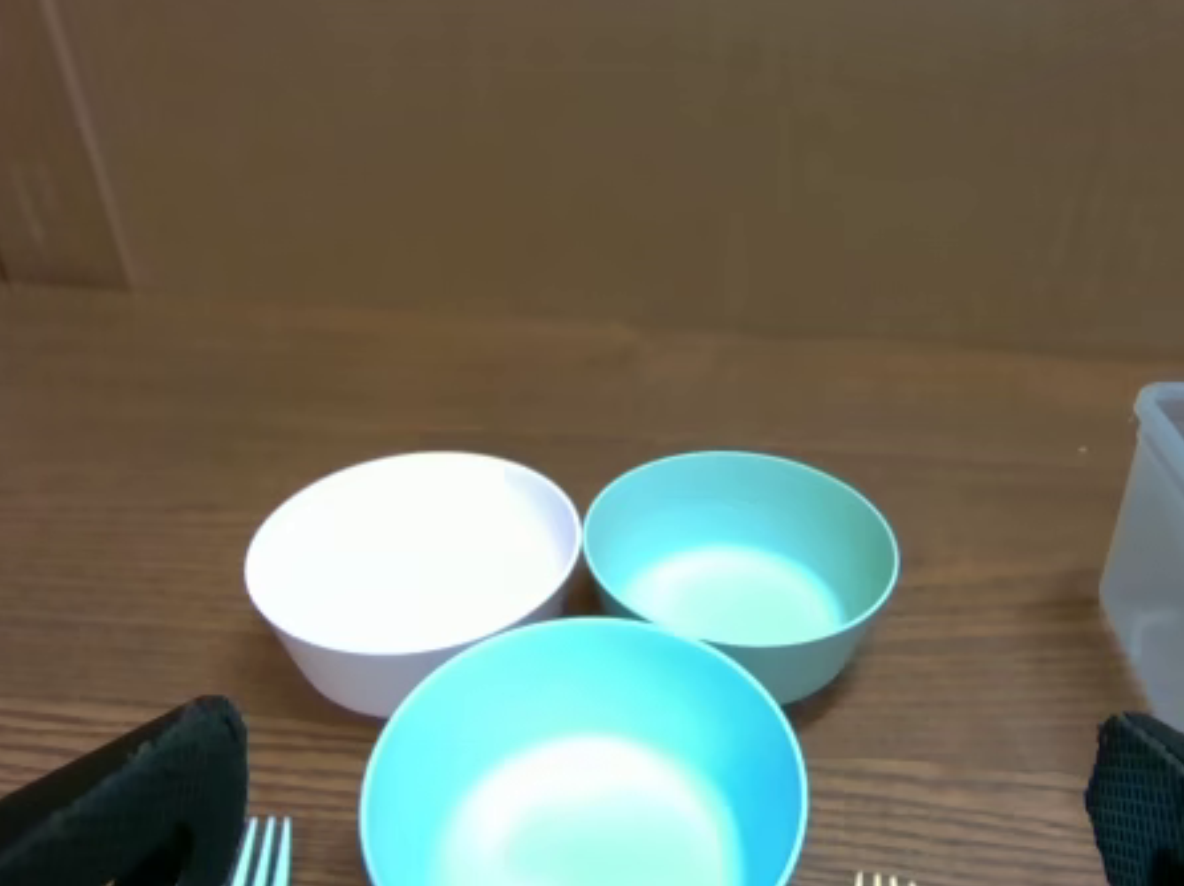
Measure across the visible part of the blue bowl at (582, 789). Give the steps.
True span: about 11.9 cm
Edge pixels: (367, 765), (803, 765)
Span in pixels = 803 - 367 = 436 px
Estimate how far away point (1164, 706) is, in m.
0.317
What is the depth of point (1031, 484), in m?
0.462
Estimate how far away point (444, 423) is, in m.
0.492
